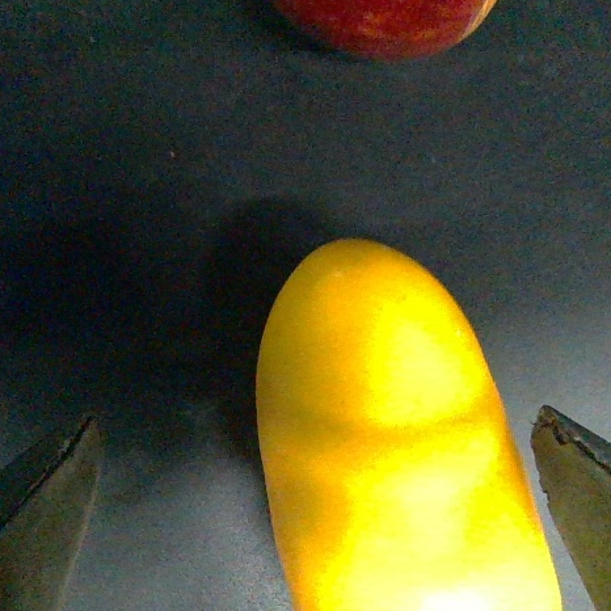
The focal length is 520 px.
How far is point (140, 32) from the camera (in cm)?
17.0
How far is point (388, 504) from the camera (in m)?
0.095
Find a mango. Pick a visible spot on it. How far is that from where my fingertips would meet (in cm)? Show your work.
Where the fingertips would meet: at (305, 419), depth ≈ 10.0 cm
Mango: at (395, 441), depth ≈ 9.7 cm
Ahead = object depth - fingertip depth = 9.7 - 10.0 = -0.3 cm
Right of the fingertips ≈ 1.7 cm
Down from the fingertips ≈ 0.3 cm
Distance = √(ahead² + right² + down²) = √((-0.3)² + 1.7² + 0.3²) = 1.8 cm
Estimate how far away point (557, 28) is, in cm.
17.7
